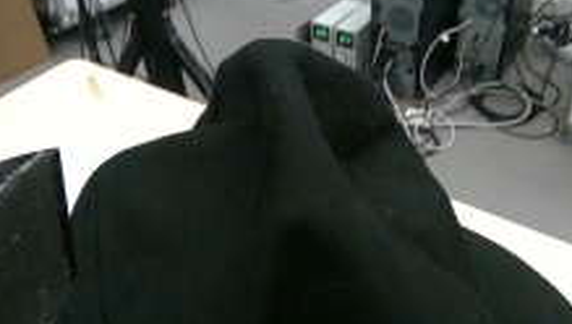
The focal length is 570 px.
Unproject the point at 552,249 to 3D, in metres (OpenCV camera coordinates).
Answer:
(0.225, 0.074, 0.483)

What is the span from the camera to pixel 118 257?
0.158 m

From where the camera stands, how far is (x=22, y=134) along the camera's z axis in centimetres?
66.6

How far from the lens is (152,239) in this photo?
15.7 cm

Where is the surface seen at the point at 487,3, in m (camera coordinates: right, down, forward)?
(0.591, -0.465, 1.661)

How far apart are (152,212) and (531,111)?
1.717 metres

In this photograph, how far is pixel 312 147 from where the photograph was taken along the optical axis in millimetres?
122

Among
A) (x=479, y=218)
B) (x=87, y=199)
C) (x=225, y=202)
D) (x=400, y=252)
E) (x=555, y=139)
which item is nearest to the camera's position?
(x=400, y=252)

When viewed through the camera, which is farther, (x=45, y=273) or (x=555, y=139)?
(x=555, y=139)

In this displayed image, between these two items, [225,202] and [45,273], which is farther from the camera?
[225,202]

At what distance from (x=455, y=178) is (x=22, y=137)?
3.718 ft

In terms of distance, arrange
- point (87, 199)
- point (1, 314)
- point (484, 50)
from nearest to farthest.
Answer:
point (1, 314), point (87, 199), point (484, 50)

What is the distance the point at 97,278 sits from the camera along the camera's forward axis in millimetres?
155

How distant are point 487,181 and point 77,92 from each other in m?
1.094

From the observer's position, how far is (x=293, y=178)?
0.116 metres

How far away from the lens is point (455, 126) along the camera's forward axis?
166.3 cm

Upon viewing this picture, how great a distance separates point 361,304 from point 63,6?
2229 millimetres

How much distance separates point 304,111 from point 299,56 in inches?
1.48

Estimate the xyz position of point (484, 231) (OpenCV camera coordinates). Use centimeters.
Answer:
(17.5, 6.1, 50.6)

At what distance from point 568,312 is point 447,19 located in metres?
1.574

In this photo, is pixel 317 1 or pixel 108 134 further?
pixel 317 1

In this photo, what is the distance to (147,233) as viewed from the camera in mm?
159

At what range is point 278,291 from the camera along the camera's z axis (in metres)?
0.113
